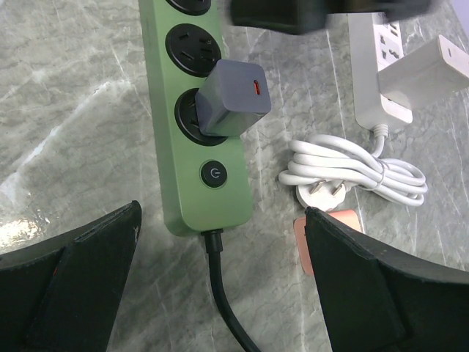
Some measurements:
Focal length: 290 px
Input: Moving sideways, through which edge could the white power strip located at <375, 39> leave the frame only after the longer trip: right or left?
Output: Left
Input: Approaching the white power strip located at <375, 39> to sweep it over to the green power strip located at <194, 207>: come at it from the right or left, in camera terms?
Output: Right
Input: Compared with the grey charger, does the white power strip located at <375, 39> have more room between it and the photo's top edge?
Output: No
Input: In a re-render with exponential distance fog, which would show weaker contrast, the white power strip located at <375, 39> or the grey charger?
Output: The white power strip
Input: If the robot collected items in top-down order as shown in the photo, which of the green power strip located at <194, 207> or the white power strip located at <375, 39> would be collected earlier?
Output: The white power strip
